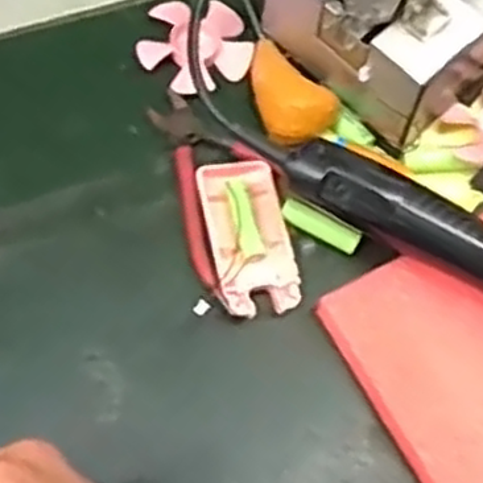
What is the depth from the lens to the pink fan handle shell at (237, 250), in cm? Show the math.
Edge pixels: (222, 163), (251, 318)
Physical size across the view ≈ 9.3 cm
Size in the image = √((251 - 222)² + (318 - 163)²) = 158 px
Focal length ≈ 870 px
Depth = focal length · physical size / size in the image = 870 · 9.3 / 158 = 51.2 cm
